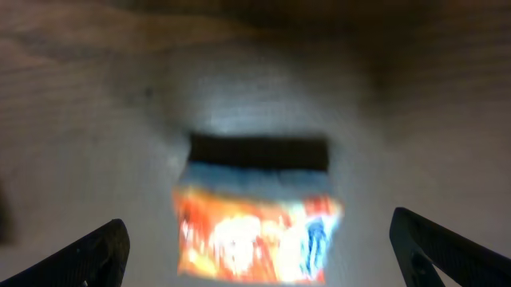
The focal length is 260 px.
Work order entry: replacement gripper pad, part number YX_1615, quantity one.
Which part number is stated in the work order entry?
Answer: Part number YX_1615
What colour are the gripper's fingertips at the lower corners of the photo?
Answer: The gripper's fingertips are black.
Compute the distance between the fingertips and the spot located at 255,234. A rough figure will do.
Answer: 15 mm
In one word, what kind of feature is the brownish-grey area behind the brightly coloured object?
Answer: Surface
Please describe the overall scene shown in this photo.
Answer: The photo is a blurry close view of a brownish-grey surface with pale streaks that resemble reflections. An object with a dark top and a bright orange and white lower part appears near the bottom centre. Dark gripper fingers are visible at the lower left and lower right.
